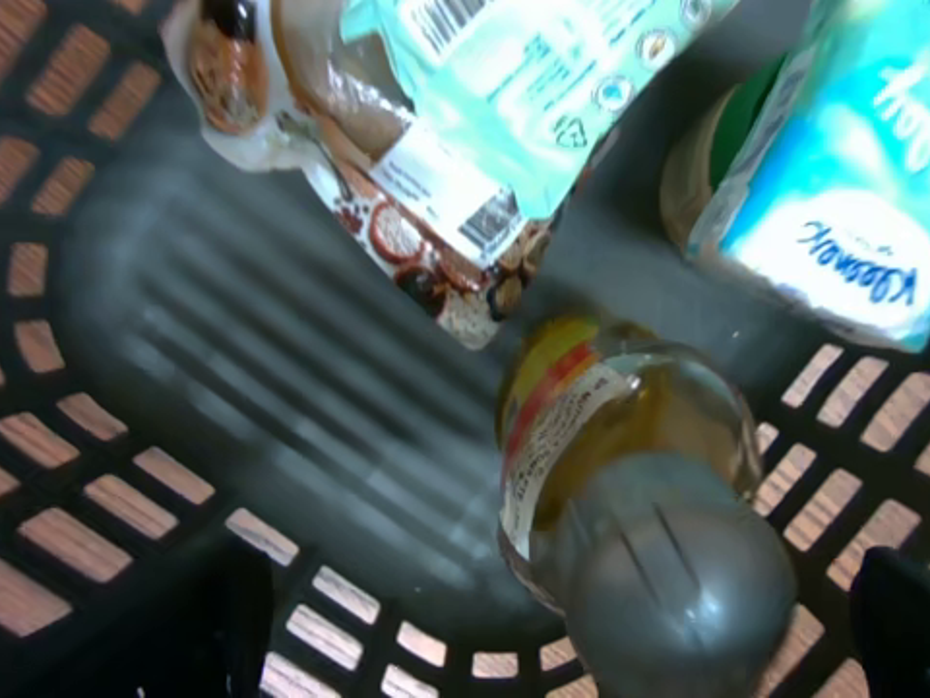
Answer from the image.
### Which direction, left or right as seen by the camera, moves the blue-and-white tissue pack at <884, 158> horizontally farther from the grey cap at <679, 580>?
Right

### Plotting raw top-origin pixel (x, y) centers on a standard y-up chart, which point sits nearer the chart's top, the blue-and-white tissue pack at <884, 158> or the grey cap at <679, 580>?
The grey cap

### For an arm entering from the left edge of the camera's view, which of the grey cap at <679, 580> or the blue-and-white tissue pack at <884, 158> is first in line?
The grey cap

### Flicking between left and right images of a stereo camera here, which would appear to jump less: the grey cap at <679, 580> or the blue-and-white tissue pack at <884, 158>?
The blue-and-white tissue pack

